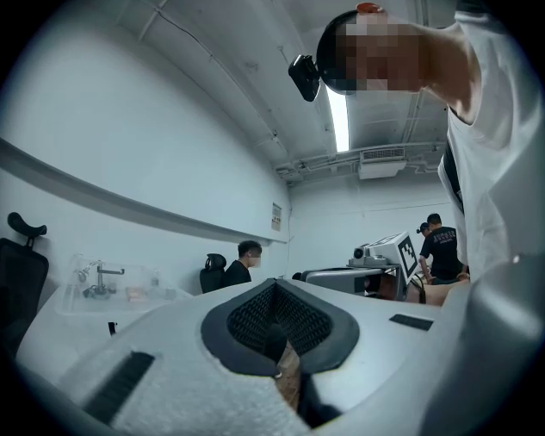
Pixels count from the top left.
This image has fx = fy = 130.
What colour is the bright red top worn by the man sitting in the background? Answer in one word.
Black

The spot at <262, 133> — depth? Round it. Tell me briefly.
Somewhere near 1.9 meters.

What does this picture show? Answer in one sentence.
A wide-angle view of a white-walled room shows a person with a device on their head leaning in close, a clear plastic bin on the left, and other people in the background.

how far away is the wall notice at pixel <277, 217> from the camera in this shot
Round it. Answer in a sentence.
The camera is 2.6 meters from the wall notice at pixel <277, 217>.

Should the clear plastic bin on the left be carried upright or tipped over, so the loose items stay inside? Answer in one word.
Upright

